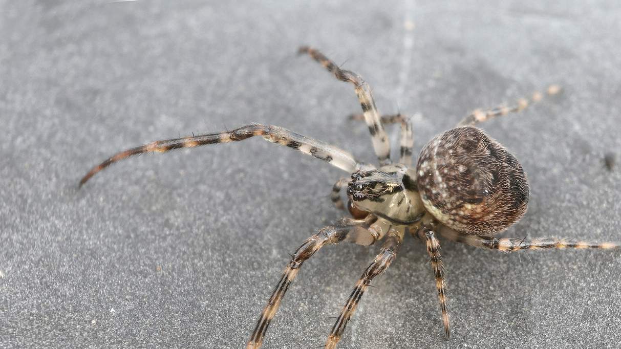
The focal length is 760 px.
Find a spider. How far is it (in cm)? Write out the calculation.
Pixel: (389, 204)
Edge pixels: (80, 182), (555, 90)
Span in the image = sqrt((555 - 80)^2 + (182 - 90)^2) = 484 px
Actual span ≈ 2.0 cm
Depth = focal length * actual span / span in the image = 760 * 2.0 / 484 = 3.1 cm
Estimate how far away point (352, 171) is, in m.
0.033
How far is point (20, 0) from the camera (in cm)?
4.1
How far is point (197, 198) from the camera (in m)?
0.035
